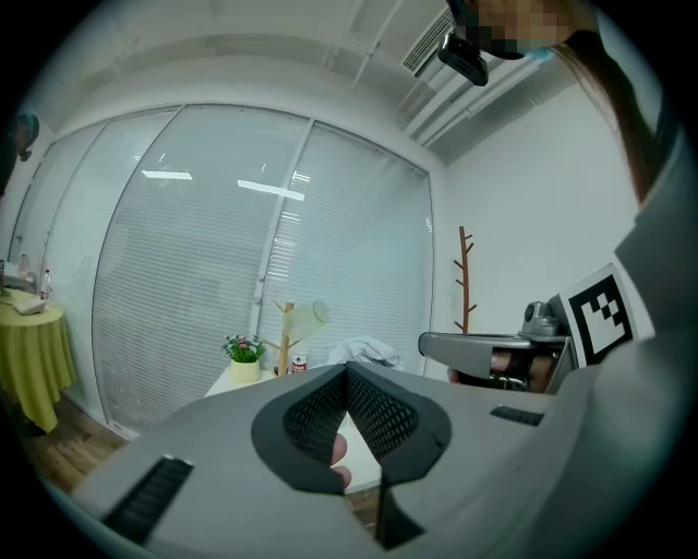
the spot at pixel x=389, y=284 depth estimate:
39 in
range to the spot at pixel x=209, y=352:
23 in
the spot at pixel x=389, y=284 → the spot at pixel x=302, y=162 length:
37 in
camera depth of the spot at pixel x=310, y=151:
35 in
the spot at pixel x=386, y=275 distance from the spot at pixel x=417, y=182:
35 in
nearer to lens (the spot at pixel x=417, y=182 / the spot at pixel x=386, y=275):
The spot at pixel x=386, y=275
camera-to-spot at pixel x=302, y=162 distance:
34 in
